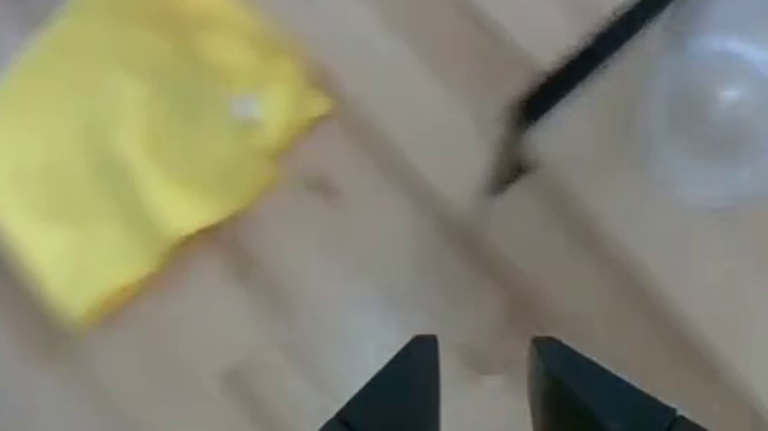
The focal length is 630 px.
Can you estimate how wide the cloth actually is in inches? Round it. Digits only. 8
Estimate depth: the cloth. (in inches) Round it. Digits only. 15
